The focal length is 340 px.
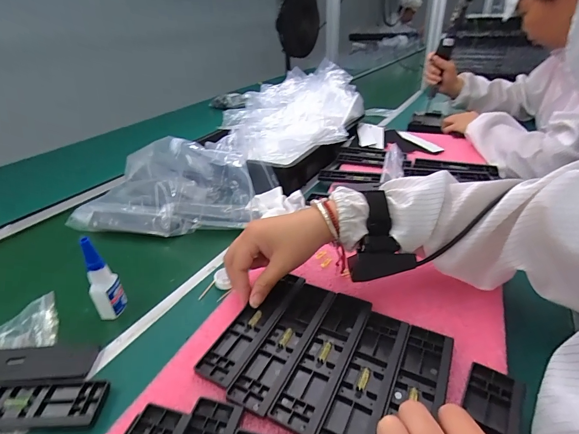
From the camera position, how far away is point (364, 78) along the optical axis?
6.341ft

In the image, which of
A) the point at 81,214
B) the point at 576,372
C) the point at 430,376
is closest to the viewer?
the point at 576,372

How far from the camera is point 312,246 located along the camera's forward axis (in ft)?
1.238

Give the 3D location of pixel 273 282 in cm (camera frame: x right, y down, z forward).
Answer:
(-1.8, 7.5, 38.4)

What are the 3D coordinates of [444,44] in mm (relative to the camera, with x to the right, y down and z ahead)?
(446, -496, 967)

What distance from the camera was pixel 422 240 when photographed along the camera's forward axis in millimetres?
367

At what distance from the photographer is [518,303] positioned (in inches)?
14.64

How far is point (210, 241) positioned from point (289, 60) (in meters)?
2.136

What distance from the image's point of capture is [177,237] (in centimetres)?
58.7

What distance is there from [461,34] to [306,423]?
1760 millimetres

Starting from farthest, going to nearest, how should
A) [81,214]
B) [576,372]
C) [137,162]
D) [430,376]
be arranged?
[137,162]
[81,214]
[430,376]
[576,372]

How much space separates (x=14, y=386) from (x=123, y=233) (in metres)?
0.296

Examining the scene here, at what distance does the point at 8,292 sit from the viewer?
506 millimetres

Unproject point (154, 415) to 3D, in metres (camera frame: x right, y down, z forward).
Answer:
(-0.110, 0.163, 0.275)

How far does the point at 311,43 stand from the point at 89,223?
96.47 inches

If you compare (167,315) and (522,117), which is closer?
(167,315)

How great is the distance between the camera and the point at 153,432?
26.6cm

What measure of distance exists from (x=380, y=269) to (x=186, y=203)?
38.6 centimetres

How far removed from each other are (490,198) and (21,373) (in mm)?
524

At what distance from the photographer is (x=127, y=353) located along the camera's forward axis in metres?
0.364

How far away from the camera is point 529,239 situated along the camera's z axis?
32.4 centimetres

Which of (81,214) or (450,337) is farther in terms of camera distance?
(81,214)

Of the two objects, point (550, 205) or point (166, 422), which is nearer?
point (166, 422)
